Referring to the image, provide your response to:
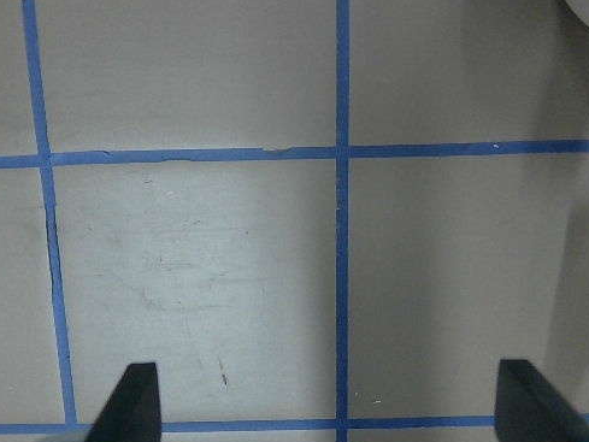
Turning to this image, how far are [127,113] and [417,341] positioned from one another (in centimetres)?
30.5

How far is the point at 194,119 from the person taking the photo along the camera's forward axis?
44.9cm

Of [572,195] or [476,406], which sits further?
[476,406]

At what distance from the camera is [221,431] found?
0.49 metres

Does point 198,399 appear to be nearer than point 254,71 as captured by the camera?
No

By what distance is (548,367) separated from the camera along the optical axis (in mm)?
486

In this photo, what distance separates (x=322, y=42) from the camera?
0.44 metres

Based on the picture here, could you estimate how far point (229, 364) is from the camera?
0.48m

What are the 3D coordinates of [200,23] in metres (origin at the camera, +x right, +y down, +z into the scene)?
(-0.072, -0.152, 0.437)

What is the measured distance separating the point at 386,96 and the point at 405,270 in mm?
142

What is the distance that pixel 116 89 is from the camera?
44.4 centimetres

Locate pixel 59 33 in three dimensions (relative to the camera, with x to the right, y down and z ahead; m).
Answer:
(-0.181, -0.145, 0.437)

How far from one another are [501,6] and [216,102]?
231 millimetres

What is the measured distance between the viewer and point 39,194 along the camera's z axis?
45.7 cm

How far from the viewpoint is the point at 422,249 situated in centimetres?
46.8

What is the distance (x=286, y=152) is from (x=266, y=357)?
0.576 feet

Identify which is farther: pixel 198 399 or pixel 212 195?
pixel 198 399

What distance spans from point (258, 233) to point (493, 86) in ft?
0.72

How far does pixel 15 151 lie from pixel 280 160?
0.21 metres

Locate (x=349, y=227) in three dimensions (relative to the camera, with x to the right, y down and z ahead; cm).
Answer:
(4.5, 0.5, 46.4)

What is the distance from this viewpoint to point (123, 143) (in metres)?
0.45
